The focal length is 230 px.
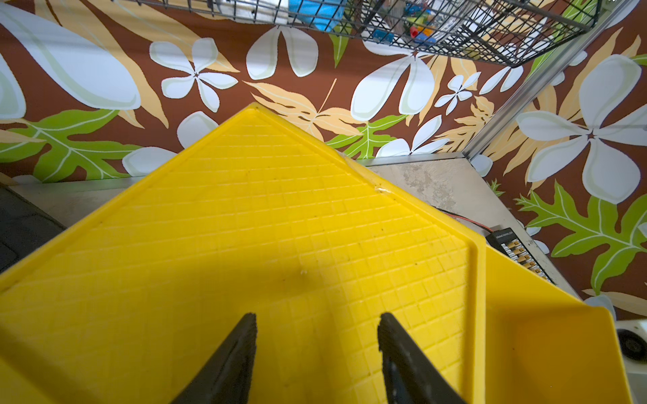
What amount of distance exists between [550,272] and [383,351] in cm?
61.0

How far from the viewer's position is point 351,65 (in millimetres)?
361

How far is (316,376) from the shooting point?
9.5 cm

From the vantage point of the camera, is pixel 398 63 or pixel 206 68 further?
pixel 398 63

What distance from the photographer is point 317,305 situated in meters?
0.111

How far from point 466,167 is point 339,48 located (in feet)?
1.609

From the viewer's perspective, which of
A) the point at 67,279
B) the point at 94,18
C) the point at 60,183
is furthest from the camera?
the point at 60,183

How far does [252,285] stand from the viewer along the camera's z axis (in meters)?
0.108

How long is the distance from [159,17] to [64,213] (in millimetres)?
280

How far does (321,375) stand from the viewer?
3.78 inches

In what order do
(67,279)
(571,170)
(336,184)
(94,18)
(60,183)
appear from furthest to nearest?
(571,170)
(60,183)
(94,18)
(336,184)
(67,279)

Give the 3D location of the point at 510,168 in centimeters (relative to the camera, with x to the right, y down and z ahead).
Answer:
(51.8, -7.8, 61.9)

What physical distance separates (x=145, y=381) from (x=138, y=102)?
33.9 centimetres

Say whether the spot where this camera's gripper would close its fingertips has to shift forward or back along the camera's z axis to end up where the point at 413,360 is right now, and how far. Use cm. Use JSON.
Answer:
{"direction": "back", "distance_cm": 2.7}

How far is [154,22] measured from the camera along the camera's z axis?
247mm

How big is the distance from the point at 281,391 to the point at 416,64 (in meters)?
0.464

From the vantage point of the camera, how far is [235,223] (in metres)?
0.124

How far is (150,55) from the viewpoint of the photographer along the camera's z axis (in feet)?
0.877

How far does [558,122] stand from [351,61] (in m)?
0.525

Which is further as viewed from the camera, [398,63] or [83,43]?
[398,63]

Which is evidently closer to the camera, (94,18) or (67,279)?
(67,279)

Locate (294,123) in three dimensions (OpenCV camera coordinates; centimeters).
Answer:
(-4.9, -12.8, 41.1)

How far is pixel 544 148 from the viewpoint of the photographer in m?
0.548

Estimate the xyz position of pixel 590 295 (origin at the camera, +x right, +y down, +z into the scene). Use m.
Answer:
(0.600, 0.202, 0.503)

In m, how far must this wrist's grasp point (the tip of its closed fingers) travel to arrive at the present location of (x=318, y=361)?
0.016

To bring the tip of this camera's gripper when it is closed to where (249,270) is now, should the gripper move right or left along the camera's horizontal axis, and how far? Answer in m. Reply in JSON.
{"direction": "left", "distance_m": 0.036}

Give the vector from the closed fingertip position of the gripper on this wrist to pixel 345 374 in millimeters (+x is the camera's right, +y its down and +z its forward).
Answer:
(11, 21, 3)
